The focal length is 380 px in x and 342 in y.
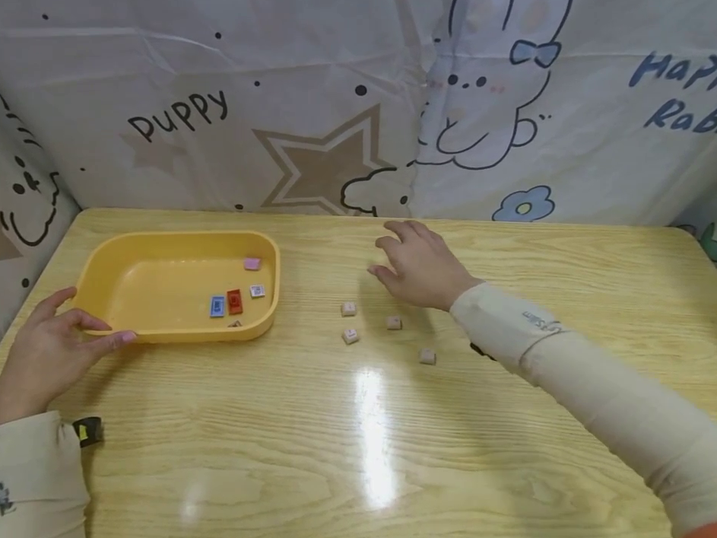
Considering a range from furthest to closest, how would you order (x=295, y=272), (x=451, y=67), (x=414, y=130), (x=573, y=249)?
(x=573, y=249)
(x=295, y=272)
(x=414, y=130)
(x=451, y=67)

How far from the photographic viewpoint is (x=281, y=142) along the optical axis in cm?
49.9

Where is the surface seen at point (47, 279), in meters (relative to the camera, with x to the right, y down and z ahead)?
(-0.443, 0.017, 0.506)

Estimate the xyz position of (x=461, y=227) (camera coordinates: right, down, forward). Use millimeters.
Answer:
(167, -74, 630)

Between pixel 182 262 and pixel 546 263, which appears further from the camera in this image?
pixel 546 263

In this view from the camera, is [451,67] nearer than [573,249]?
Yes

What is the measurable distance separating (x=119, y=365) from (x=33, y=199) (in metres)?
0.297

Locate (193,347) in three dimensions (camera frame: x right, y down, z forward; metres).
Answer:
(-0.210, 0.111, 0.467)

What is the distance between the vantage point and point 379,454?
416 mm

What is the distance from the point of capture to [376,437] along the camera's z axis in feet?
1.394

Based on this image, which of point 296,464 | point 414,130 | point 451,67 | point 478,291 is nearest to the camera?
point 478,291

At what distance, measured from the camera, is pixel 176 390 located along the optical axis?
43.3cm

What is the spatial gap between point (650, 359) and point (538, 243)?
22.0 cm

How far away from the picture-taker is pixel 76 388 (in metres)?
0.413

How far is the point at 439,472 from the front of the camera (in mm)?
411

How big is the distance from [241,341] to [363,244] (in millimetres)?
242

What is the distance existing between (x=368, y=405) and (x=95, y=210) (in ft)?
1.765

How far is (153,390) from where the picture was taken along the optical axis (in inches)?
16.93

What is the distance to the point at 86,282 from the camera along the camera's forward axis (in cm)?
48.9

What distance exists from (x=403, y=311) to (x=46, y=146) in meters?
0.556

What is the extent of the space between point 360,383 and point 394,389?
0.132ft

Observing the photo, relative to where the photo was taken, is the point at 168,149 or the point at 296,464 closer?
the point at 296,464

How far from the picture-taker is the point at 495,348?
343mm
